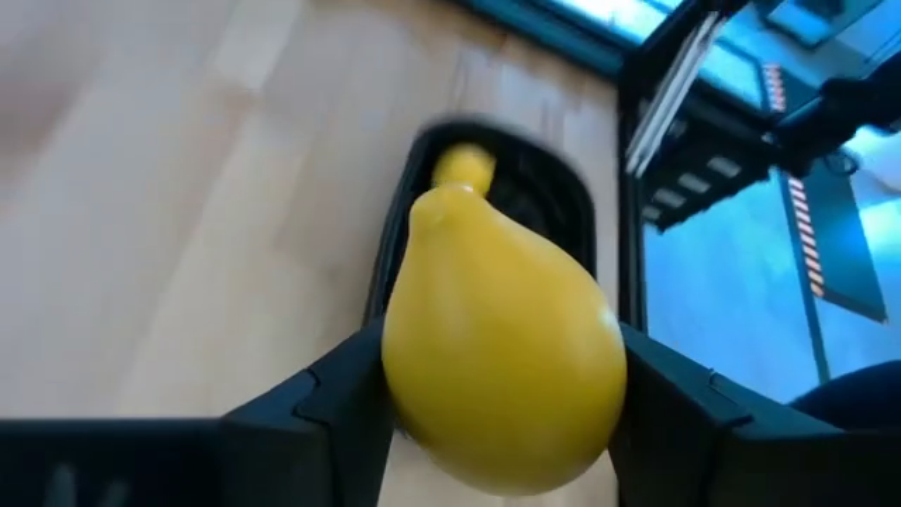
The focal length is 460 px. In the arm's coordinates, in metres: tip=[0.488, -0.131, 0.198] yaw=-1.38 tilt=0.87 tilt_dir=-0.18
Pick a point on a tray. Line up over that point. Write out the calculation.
Tray: pixel (565, 211)
Spot straight below the gripper: (496, 336)
Offset right in the picture ~ 0.156 m
Offset up in the picture ~ 0.163 m
Picture right, in the arm's axes = (cos(yaw), sin(yaw)) = (cos(-1.38), sin(-1.38)) = (0.190, -0.982)
Picture up, in the arm's axes = (-sin(yaw), cos(yaw)) = (0.982, 0.190)
Move = offset right * picture right + offset up * picture up = 0.156 * (0.190, -0.982) + 0.163 * (0.982, 0.190) = (0.190, -0.122) m
Goal = tip + move = (0.488, -0.131) + (0.190, -0.122) = (0.678, -0.253) m
Length of the move = sqrt(0.190**2 + (-0.122)**2) = 0.226 m
Lined up before moving (within 0.02 m)? 0.226 >= 0.02, so no
